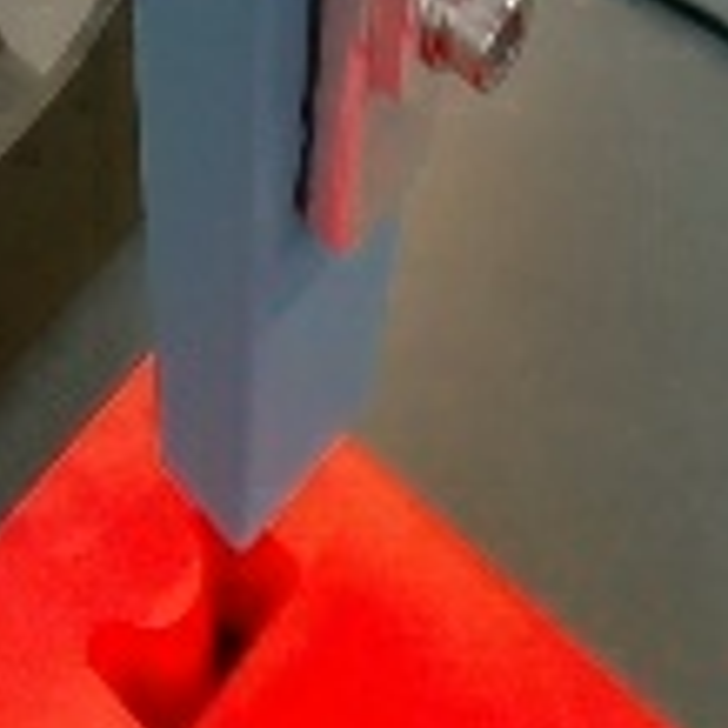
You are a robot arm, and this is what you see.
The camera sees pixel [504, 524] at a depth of 29.1 cm.
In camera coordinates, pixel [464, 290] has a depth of 32.8 cm.
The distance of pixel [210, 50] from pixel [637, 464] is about 20.5 cm.
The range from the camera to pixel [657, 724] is 21.5 cm.
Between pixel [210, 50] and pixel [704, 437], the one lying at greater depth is pixel [704, 437].
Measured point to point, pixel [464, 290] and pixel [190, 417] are 16.2 cm apart.
